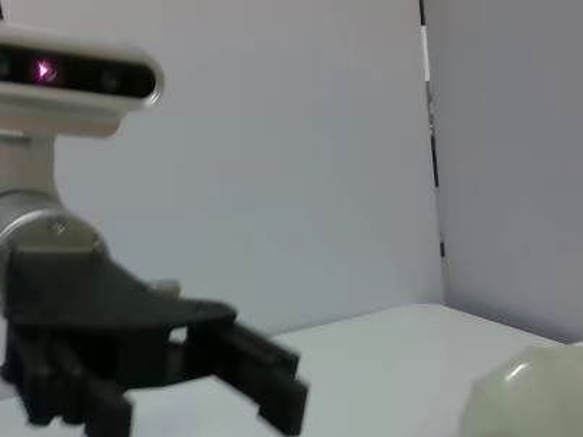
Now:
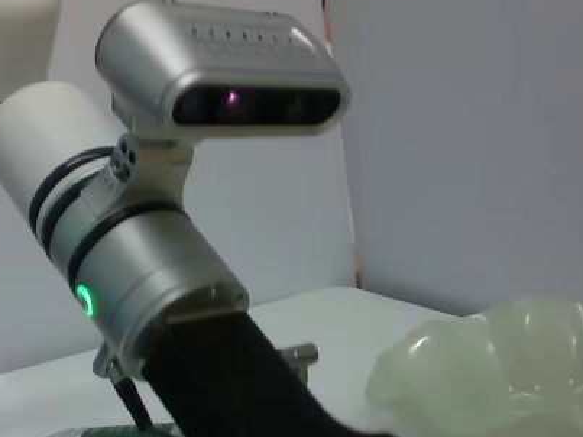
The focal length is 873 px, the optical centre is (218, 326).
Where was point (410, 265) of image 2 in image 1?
[503, 285]
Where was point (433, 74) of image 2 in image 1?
[536, 88]
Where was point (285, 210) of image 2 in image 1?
[373, 225]
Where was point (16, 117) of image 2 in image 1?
moved
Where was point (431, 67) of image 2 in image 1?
[535, 81]
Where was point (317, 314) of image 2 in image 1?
[403, 333]
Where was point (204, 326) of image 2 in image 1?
moved
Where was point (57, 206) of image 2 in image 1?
moved
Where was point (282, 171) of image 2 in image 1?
[371, 185]
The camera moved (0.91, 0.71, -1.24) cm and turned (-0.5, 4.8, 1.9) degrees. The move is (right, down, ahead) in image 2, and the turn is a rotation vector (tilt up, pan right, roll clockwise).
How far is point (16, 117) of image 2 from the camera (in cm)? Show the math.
Same point in image 1: it moved, so can't triangulate
Depth by eye ≈ 38.2 cm
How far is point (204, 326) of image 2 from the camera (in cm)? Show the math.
Same point in image 1: it moved, so can't triangulate
Depth by eye ≈ 33.3 cm
